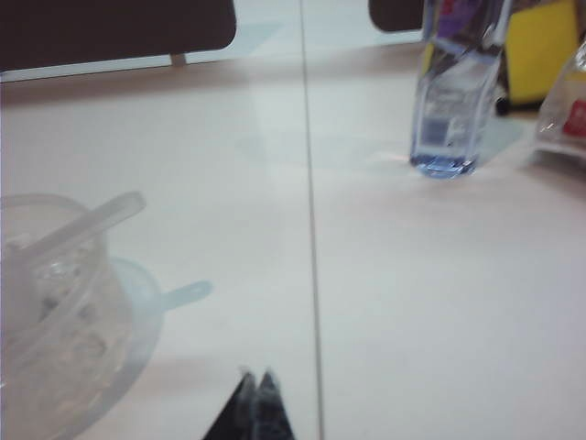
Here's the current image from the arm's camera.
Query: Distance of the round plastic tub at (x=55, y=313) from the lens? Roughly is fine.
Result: 209 millimeters
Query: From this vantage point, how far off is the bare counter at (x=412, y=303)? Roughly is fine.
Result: 280 millimeters
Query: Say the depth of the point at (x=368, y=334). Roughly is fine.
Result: 265 millimeters
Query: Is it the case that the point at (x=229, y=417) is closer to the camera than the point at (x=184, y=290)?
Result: yes
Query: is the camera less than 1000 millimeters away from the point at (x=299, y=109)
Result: yes
